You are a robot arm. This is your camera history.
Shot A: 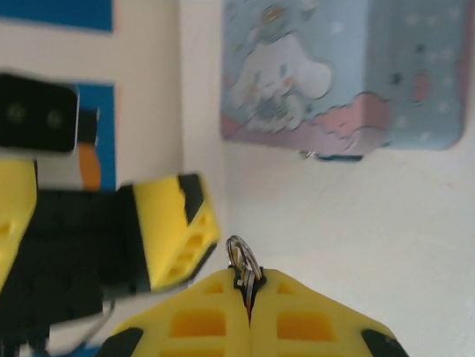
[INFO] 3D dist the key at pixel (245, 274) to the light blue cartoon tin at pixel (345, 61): 0.112 metres
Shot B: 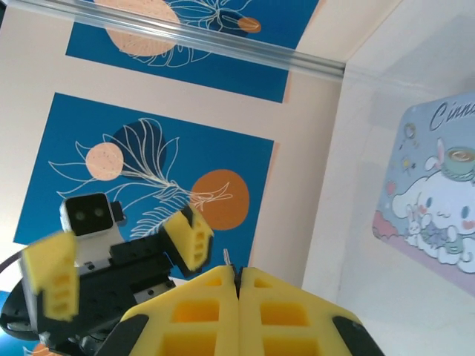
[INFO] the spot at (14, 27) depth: 0.801 metres
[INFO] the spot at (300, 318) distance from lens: 0.069 metres
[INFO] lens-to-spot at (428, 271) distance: 0.304 metres
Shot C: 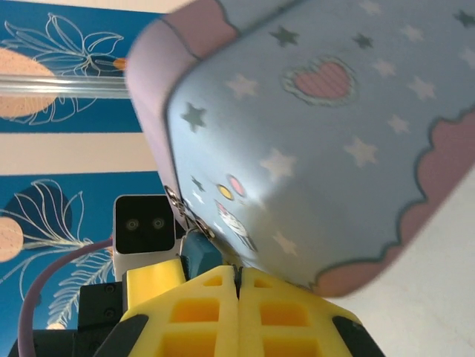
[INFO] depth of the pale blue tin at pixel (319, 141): 0.058 metres
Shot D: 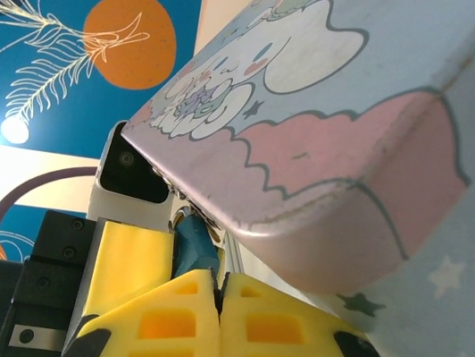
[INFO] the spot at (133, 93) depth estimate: 0.616 metres
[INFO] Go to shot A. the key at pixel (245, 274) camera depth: 0.086 metres
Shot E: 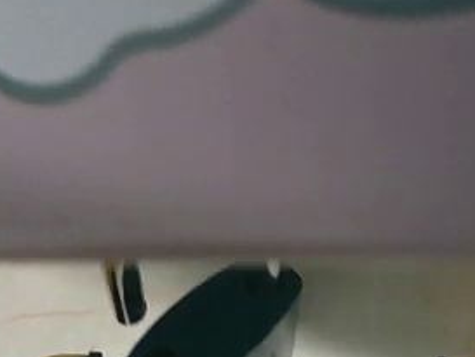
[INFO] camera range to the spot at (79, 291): 0.127 metres
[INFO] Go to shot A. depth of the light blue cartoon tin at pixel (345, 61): 0.153 metres
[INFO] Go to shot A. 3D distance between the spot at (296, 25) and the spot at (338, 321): 0.165 metres
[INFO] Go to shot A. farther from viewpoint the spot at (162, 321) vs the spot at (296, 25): The spot at (296, 25)
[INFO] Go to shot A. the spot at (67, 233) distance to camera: 0.176 metres
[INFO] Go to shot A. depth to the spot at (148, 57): 0.765 metres
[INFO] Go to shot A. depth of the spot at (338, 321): 0.067 metres
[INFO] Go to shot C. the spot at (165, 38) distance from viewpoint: 0.070 metres
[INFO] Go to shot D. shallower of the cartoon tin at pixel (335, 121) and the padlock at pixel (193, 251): The cartoon tin
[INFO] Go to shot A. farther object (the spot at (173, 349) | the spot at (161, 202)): The spot at (161, 202)
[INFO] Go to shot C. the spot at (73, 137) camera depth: 0.754 metres
